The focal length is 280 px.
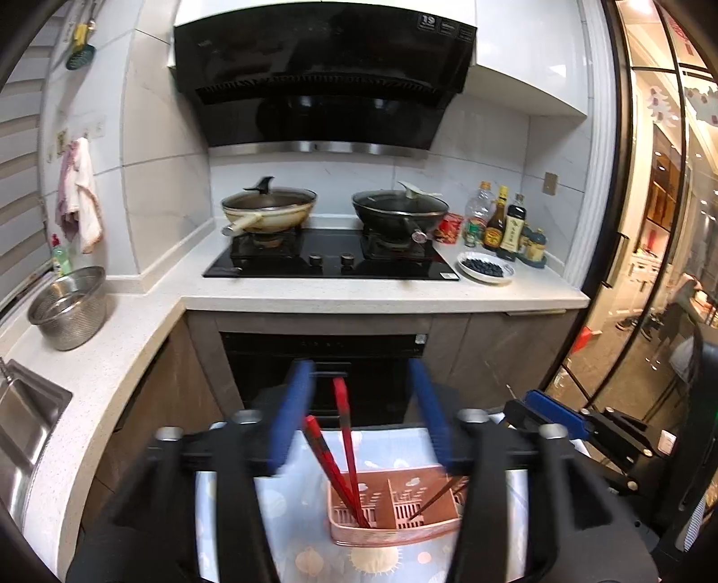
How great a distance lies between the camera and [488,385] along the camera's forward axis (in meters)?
0.923

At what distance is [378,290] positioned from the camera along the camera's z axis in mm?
712

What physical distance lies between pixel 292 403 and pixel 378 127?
40.35 inches

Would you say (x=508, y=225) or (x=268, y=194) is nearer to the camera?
(x=268, y=194)

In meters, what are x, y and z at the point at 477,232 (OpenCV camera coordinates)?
(0.497, -0.245, 1.073)

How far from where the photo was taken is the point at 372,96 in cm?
77.6

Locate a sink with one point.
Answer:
(27, 417)

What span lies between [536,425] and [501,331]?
0.743m

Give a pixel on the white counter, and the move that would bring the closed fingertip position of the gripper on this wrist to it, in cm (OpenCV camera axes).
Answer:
(382, 292), offset (5.7, -3.1, 57.3)

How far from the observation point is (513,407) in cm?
15.0

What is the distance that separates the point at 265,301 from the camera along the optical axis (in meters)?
0.646

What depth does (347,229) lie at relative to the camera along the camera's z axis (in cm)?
111.9

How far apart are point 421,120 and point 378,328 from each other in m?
0.751

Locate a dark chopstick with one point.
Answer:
(435, 498)

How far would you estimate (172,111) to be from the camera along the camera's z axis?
1.940 feet

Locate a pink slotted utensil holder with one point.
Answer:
(395,525)

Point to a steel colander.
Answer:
(67, 310)

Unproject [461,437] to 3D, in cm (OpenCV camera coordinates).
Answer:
(3.1, 4.5, 7.2)

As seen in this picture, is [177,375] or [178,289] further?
[178,289]

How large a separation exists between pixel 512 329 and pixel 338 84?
3.171ft

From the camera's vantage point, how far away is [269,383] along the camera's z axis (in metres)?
0.818

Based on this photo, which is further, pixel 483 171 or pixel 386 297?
pixel 483 171
